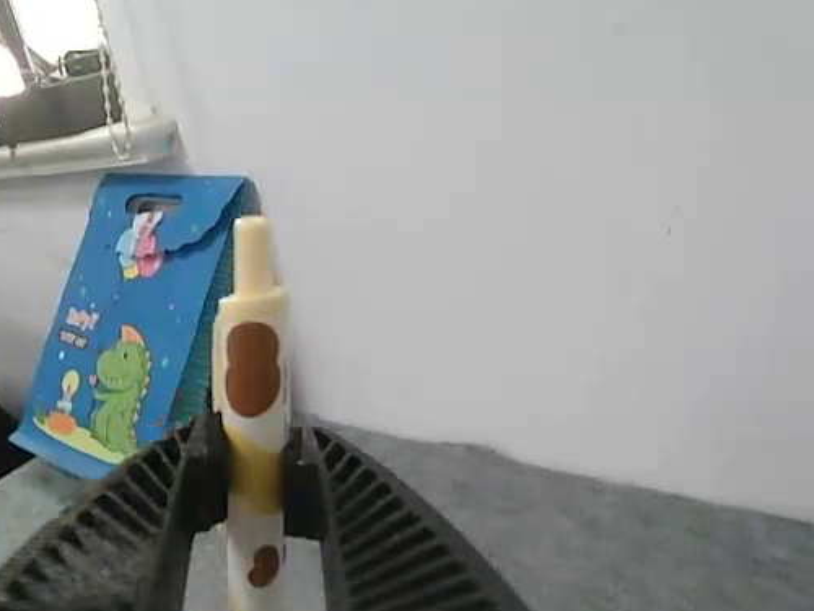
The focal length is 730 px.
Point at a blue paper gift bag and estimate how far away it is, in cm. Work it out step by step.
Location: (124, 362)
Opposite edges: (89, 477), (192, 176)
Span in pixels = sqrt((192 - 89)^2 + (477 - 176)^2) = 318 px
True span ≈ 25.9 cm
Distance = focal length * true span / span in pixels = 730 * 25.9 / 318 = 59.5 cm
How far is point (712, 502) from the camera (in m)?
0.445
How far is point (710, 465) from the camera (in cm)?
43.8
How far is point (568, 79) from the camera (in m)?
0.409
